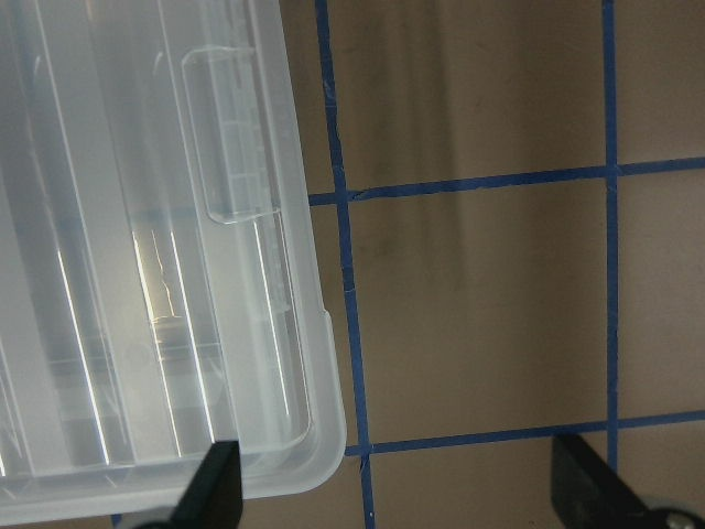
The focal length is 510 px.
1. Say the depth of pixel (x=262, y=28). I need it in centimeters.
26.5
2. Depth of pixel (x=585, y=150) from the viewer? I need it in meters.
0.439
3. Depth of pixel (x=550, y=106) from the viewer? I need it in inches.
17.0
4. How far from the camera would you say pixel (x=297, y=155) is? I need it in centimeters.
27.5
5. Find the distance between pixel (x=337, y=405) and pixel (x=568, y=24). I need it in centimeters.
35.7
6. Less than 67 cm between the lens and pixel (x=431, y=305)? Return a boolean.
true
